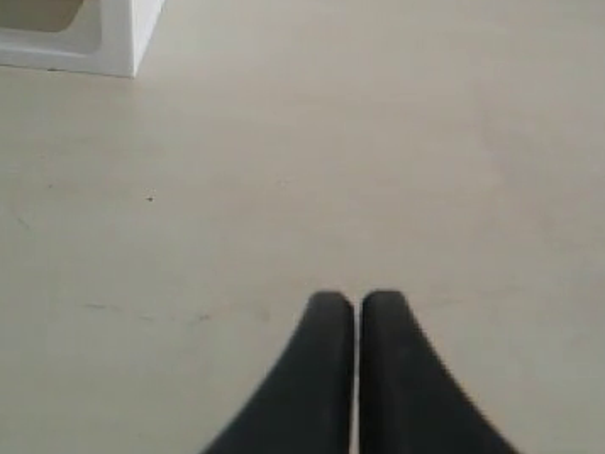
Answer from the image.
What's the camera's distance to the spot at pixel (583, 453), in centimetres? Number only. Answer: 26.4
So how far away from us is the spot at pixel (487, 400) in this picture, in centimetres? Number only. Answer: 27.6
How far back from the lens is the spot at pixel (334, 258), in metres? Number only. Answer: 0.326
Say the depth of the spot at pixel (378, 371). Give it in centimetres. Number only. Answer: 9.6
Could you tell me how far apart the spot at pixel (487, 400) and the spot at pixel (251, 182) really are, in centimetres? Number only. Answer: 13.9
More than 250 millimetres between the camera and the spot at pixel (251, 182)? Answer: yes
